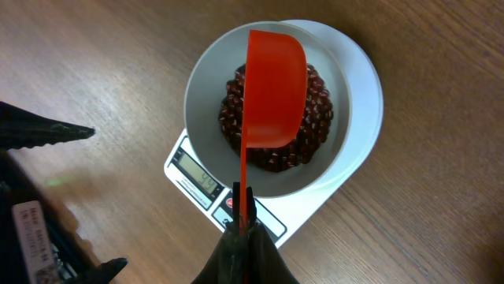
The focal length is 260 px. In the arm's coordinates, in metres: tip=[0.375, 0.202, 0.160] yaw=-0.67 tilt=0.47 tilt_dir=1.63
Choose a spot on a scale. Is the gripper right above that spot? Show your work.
Scale: at (284, 212)
Spot straight below the gripper: (292, 179)
Offset right in the image ≈ -0.015 m
Offset up in the image ≈ -0.045 m
Image right, in the arm's axes = (cos(yaw), sin(yaw)) = (cos(-0.67), sin(-0.67)) = (0.784, -0.621)
Image up, in the arm's axes = (-sin(yaw), cos(yaw)) = (0.621, 0.784)
Move = offset right * image right + offset up * image up = -0.015 * (0.784, -0.621) + (-0.045) * (0.621, 0.784) = (-0.040, -0.026) m
Target = tip + move = (0.375, 0.202) + (-0.040, -0.026) = (0.335, 0.176) m
Distance to move = sqrt((-0.040)^2 + (-0.026)^2) = 0.048 m
Lined up (within 0.02 m)? 0.048 >= 0.02, so no
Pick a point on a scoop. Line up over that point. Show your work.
Scoop: at (276, 71)
Spot straight below the gripper: (292, 179)
Offset right in the image ≈ 0.008 m (measured parallel to the ground, though from here the point appears left of the landing spot)
Offset up in the image ≈ 0.059 m
Image right, in the arm's axes = (cos(yaw), sin(yaw)) = (cos(-0.67), sin(-0.67)) = (0.784, -0.621)
Image up, in the arm's axes = (-sin(yaw), cos(yaw)) = (0.621, 0.784)
Move = offset right * image right + offset up * image up = 0.008 * (0.784, -0.621) + 0.059 * (0.621, 0.784) = (0.043, 0.041) m
Target = tip + move = (0.375, 0.202) + (0.043, 0.041) = (0.418, 0.243) m
Distance to move = sqrt(0.043^2 + 0.041^2) = 0.059 m
Lined up before moving (within 0.02 m)? 0.059 >= 0.02, so no
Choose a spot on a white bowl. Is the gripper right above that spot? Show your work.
White bowl: at (223, 57)
Spot straight below the gripper: (292, 179)
Offset right in the image ≈ -0.055 m
Offset up in the image ≈ 0.089 m
Image right, in the arm's axes = (cos(yaw), sin(yaw)) = (cos(-0.67), sin(-0.67)) = (0.784, -0.621)
Image up, in the arm's axes = (-sin(yaw), cos(yaw)) = (0.621, 0.784)
Move = offset right * image right + offset up * image up = -0.055 * (0.784, -0.621) + 0.089 * (0.621, 0.784) = (0.012, 0.104) m
Target = tip + move = (0.375, 0.202) + (0.012, 0.104) = (0.387, 0.306) m
Distance to move = sqrt(0.012^2 + 0.104^2) = 0.105 m
Lined up (within 0.02 m)? 0.105 >= 0.02, so no
